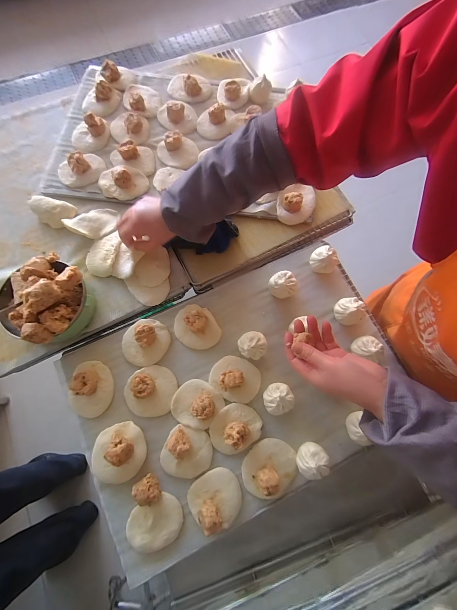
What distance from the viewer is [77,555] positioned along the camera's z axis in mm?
1198

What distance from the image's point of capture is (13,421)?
125.5 centimetres

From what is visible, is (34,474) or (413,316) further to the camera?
(34,474)

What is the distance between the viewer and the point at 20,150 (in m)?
0.589

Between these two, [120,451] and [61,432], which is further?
[61,432]

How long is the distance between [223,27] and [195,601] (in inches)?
117.19

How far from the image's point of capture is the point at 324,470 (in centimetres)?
41.1

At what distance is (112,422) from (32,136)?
2.257 feet

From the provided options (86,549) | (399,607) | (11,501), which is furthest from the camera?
(86,549)

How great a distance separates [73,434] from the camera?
1400mm

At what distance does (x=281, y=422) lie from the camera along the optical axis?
0.467 metres

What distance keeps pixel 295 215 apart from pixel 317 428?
0.432 metres

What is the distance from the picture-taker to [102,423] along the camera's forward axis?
1.460 feet

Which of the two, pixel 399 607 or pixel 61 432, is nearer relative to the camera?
pixel 399 607

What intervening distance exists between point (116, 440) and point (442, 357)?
481 millimetres

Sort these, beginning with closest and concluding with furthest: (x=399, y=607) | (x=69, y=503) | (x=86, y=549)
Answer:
(x=399, y=607)
(x=69, y=503)
(x=86, y=549)

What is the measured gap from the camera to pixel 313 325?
0.393 metres

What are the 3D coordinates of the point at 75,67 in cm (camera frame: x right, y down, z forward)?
(-109.9, -170.5, 182.8)

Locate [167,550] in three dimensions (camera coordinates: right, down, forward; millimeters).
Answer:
(-99, 401, 404)

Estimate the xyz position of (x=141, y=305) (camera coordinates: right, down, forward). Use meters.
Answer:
(-0.172, 0.002, 0.497)

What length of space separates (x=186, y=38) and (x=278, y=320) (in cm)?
246.6

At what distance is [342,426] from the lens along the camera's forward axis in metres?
0.465

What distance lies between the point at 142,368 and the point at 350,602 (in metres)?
0.475
